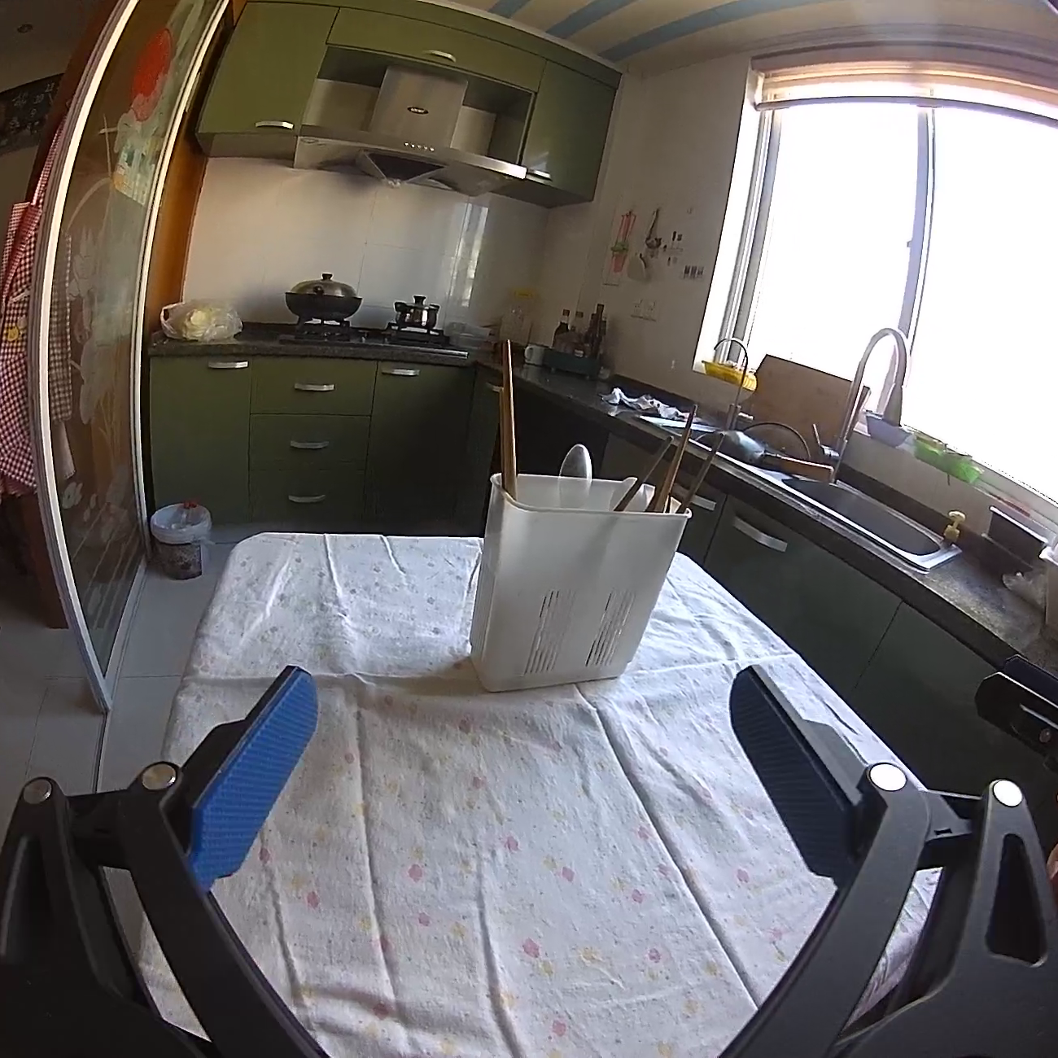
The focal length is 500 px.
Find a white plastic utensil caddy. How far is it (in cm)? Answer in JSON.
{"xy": [569, 578], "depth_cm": 34.7}
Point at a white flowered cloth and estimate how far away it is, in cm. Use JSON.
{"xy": [574, 868], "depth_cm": 24.5}
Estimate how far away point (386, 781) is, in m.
0.280
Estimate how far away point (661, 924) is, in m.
0.212
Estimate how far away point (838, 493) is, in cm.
108.5
